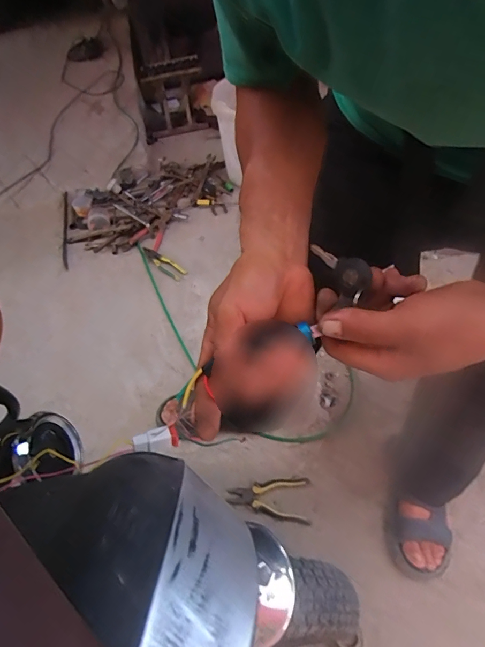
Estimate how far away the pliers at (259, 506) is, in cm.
92.0
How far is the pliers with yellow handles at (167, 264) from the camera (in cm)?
138.5
